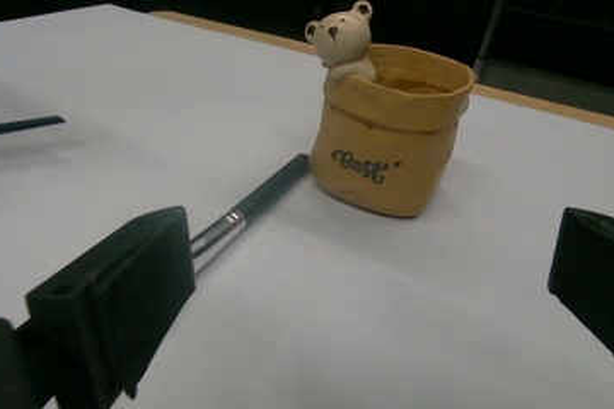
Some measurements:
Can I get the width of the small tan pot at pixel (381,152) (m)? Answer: 0.07 meters.
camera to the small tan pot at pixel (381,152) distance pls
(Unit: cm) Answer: 19 centimeters.
